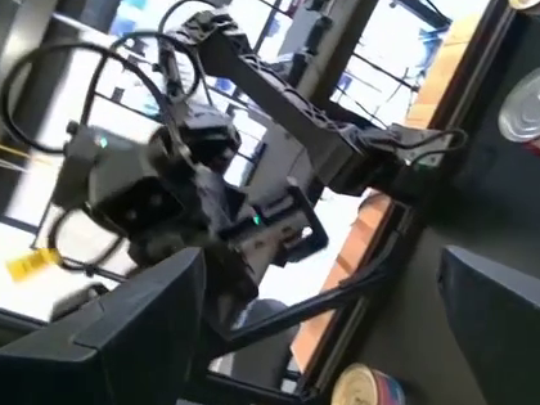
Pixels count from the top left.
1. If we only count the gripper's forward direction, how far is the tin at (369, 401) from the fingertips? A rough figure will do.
0.24 m.
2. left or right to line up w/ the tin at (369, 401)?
Hmm, right.
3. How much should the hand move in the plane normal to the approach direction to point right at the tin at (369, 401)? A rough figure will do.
You'd move 0.08 m to the right and 0.31 m down.
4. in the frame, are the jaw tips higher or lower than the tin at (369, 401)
In the frame, the jaw tips appear higher than the tin at (369, 401).
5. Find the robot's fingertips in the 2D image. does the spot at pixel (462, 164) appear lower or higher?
In the 2D image, the spot at pixel (462, 164) appears higher than the robot's fingertips.
